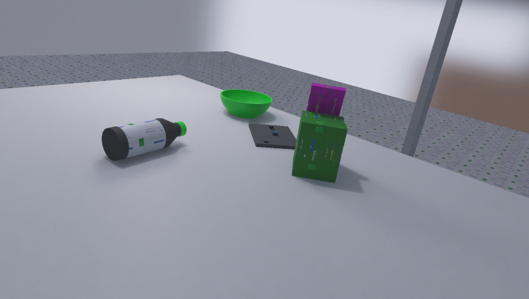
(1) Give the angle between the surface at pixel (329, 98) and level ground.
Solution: 74°
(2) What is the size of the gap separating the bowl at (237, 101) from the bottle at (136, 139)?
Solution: 21.2 centimeters
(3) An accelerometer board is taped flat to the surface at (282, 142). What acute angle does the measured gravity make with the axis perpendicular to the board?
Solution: 1°
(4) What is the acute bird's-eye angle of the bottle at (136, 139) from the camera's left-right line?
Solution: 53°
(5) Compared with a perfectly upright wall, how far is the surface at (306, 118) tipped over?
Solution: 90°
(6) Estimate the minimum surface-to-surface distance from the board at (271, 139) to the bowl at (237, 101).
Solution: 4.1 centimeters
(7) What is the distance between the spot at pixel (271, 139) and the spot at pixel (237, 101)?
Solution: 15.9 centimeters
